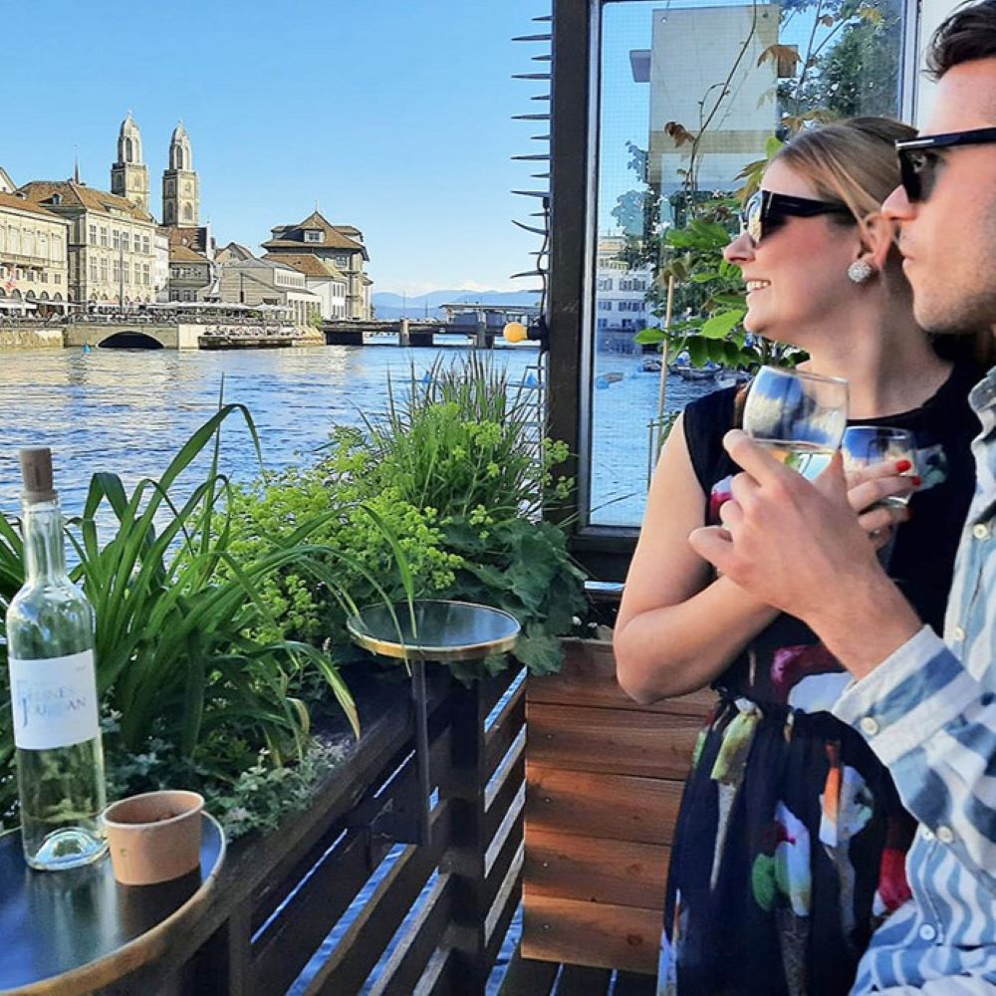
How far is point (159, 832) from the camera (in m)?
0.84
